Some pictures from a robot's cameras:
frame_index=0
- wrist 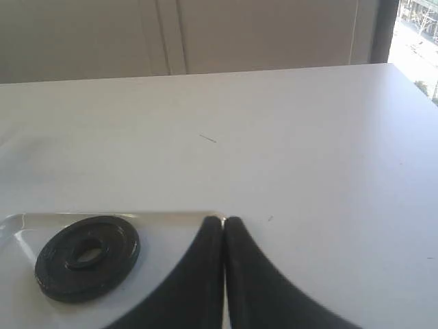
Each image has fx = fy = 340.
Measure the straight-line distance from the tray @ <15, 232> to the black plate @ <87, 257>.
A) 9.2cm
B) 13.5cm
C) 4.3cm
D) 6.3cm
A)
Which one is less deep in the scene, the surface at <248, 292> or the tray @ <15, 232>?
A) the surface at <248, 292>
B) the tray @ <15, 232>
A)
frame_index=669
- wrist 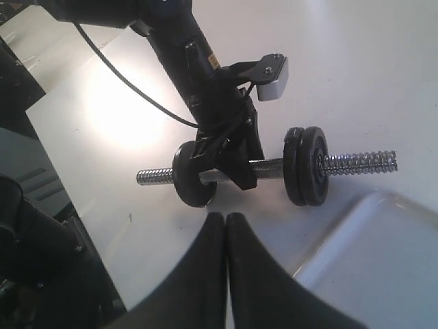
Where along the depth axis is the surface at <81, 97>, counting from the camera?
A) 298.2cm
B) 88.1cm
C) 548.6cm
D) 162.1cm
B)
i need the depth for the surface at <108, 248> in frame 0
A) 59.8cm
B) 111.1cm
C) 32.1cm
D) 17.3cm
C)
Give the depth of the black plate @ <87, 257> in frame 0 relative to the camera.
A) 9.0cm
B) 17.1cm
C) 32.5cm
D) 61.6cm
C)
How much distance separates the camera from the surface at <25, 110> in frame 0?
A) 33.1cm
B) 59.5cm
B)
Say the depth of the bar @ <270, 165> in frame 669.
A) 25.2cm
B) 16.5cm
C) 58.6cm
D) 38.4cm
D)
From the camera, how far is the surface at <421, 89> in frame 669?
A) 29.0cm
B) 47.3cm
B)
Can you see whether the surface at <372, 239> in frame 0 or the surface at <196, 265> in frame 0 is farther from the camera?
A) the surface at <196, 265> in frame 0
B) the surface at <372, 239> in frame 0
B)
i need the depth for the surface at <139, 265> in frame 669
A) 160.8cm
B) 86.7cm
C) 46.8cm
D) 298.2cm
C)
